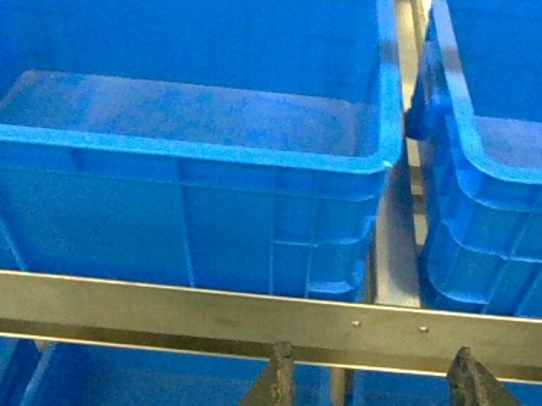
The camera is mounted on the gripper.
[request] Give me the range from the camera to the surface at [509, 61]. Answer in cm.
[reply] 62.9 cm
[request] Would you say the surface at [237, 66] is behind the surface at [274, 303], depth-wise, from the camera's view? (Y/N)
[reply] Y
[request] Find the distance between the surface at [192, 222] and the camera. Answer in cm.
[reply] 41.3 cm
[request] Less than 30 cm from the camera: is that where the surface at [273, 43] is? (Y/N)
[reply] N
[request] How far is it from the surface at [436, 39] over to the surface at [192, 222] (cm)?
[reply] 27.1 cm
[request] Report the point-to-point distance between the surface at [509, 61] and the surface at [189, 294]. Answer in cm.
[reply] 43.2 cm
